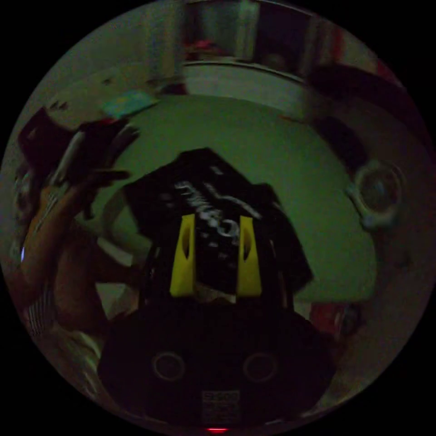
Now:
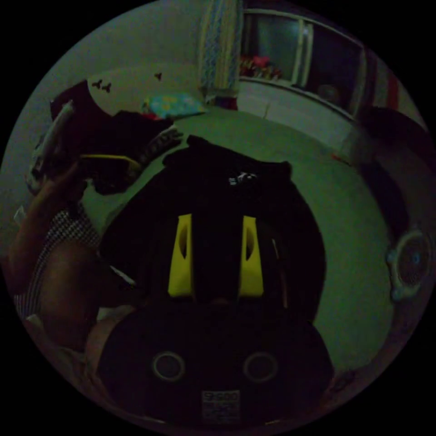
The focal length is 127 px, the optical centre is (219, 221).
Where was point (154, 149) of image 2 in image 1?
[116, 148]
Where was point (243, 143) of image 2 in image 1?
[193, 123]
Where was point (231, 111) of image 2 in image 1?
[181, 96]
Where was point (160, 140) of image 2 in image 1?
[120, 139]
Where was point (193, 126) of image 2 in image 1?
[149, 119]
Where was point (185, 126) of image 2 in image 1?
[140, 121]
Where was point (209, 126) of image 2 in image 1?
[162, 115]
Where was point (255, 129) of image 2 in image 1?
[205, 108]
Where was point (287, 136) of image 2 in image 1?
[235, 109]
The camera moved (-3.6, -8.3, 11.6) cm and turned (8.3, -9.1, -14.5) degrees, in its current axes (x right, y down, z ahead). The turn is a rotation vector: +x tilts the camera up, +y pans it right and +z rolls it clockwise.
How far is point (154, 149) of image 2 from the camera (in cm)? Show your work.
Match in image 1: (116, 148)
Lens distortion: too large to triangulate
Depth by eye ≈ 47.3 cm
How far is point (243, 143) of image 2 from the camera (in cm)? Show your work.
Match in image 1: (193, 123)
Lens distortion: too large to triangulate
Depth by eye ≈ 60.2 cm
